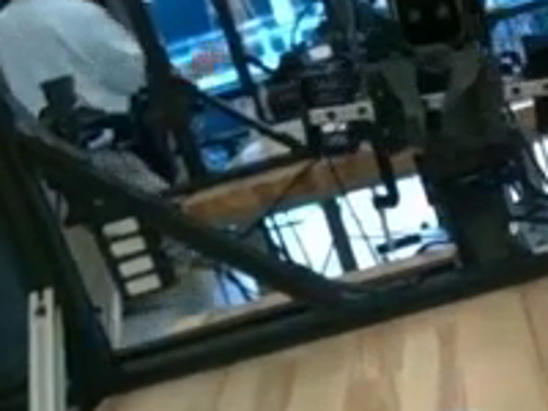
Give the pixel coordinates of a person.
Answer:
(53,39)

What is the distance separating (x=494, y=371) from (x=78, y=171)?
0.390 meters

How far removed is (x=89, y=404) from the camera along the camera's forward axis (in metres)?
0.807

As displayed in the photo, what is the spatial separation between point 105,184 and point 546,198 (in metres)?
0.369

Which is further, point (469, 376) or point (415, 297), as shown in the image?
point (415, 297)

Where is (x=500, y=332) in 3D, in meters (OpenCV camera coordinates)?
(0.168, 0.094, 0.647)

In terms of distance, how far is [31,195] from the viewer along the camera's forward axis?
78.5 centimetres

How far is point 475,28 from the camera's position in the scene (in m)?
0.570

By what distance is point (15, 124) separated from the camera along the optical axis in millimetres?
781

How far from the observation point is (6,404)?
850mm

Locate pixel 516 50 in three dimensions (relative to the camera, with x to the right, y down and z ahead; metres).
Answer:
(0.155, -0.100, 0.565)

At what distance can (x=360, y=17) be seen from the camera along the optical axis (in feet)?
1.905

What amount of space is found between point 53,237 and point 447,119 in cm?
37.3

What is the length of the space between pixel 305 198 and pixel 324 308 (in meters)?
1.045

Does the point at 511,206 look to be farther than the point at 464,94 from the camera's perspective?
Yes

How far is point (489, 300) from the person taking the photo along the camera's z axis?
28.43 inches

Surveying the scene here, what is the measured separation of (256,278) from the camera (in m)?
0.785
